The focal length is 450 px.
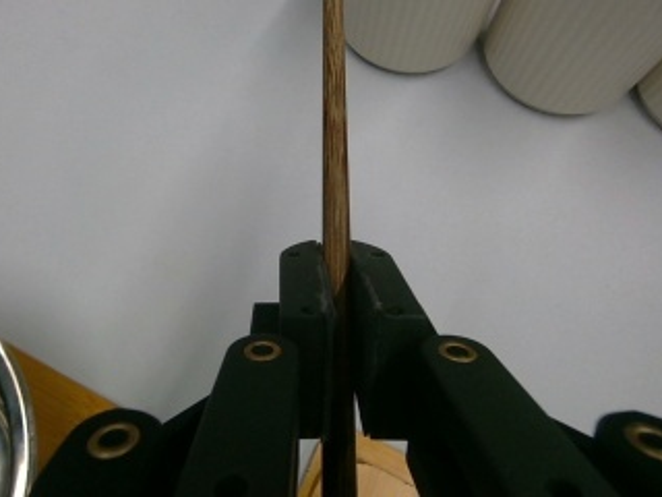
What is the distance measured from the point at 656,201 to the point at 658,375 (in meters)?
0.093

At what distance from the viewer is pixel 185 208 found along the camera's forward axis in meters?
0.224

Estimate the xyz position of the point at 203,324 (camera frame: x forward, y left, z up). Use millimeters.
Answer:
(203, 59, -35)

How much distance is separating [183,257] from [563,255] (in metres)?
0.189

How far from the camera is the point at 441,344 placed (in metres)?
0.073

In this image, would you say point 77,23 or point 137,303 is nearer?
point 137,303

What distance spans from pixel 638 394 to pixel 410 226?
0.407ft

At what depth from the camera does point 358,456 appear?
182 mm

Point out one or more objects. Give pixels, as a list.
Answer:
- stick [334, 145]

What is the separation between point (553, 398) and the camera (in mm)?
206

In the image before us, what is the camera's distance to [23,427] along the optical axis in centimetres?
13.5

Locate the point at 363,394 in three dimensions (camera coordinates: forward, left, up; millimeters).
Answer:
(81, -6, -26)

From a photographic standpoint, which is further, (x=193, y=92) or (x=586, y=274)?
(x=193, y=92)

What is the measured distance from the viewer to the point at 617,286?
23.0cm

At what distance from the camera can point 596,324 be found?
0.222 meters

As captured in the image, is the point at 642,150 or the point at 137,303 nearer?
the point at 137,303

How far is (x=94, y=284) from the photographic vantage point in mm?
205

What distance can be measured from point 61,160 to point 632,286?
29.8 cm
